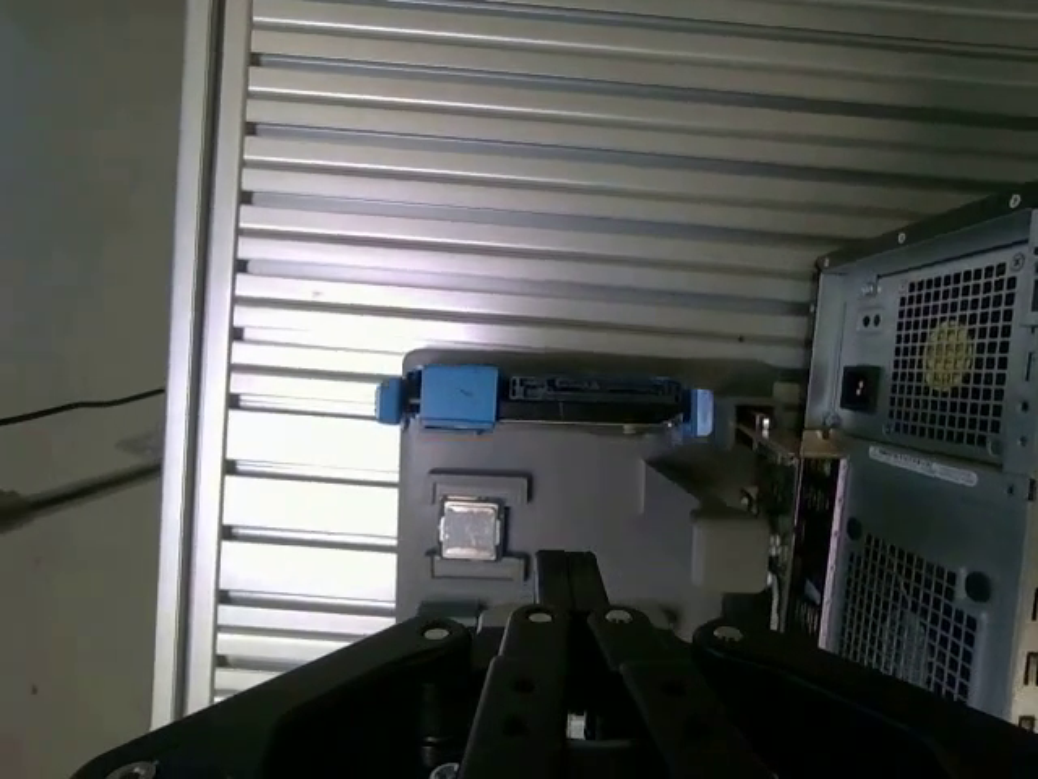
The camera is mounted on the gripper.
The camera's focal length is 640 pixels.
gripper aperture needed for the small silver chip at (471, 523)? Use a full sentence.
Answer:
A grasp on the small silver chip at (471, 523) requires a jaw opening of about 1.3 in.
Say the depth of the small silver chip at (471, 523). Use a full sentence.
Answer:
The z-distance from the camera to the small silver chip at (471, 523) is 14.3 in.
